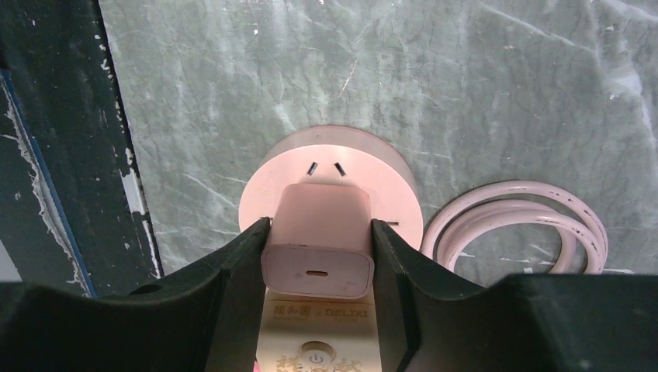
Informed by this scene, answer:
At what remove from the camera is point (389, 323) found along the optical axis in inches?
3.62

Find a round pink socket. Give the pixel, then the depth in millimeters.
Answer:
(334, 166), 166 millimeters

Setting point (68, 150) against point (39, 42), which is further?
point (68, 150)

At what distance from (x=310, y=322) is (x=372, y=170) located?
7.5 cm

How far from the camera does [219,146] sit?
0.199 metres

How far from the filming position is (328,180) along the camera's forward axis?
0.170m

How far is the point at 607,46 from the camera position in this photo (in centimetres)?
15.4

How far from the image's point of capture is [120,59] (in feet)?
0.593

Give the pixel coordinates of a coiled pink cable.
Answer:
[521, 221]

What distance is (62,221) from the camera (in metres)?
0.233

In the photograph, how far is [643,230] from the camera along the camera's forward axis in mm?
195

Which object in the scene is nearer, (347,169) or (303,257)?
(303,257)

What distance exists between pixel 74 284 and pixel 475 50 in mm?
321

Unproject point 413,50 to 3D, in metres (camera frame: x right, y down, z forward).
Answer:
(0.038, -0.065, 0.164)

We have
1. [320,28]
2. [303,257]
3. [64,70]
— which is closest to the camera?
[303,257]

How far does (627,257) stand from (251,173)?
0.776ft

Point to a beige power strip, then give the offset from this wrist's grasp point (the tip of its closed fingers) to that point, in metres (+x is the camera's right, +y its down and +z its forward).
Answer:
(320, 334), offset (0.000, 0.041, -0.016)

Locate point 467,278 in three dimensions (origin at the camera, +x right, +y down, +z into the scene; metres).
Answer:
(0.089, 0.063, 0.225)

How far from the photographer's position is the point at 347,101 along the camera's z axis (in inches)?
7.03

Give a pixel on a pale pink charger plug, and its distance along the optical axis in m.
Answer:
(318,256), 0.125 m

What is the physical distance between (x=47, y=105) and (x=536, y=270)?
12.48 inches
